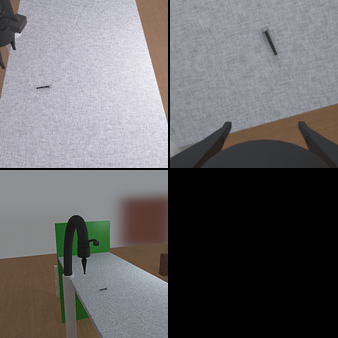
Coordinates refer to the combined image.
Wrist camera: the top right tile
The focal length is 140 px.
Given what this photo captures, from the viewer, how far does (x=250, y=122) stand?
30.8cm

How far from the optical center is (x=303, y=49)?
278mm

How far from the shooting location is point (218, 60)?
11.62 inches

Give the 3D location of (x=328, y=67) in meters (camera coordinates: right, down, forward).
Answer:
(0.151, -0.033, 0.278)

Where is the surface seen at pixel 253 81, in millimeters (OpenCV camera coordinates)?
(0, -5, 295)

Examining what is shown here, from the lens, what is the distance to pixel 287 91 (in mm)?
292

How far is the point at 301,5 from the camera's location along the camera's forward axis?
0.267 m

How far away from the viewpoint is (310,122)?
1164 mm

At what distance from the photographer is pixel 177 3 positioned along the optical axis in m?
0.287

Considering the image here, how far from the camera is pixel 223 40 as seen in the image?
28.9 centimetres

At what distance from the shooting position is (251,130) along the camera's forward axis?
1.216 meters

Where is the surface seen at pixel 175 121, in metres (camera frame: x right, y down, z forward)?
(-0.168, 0.080, 0.321)
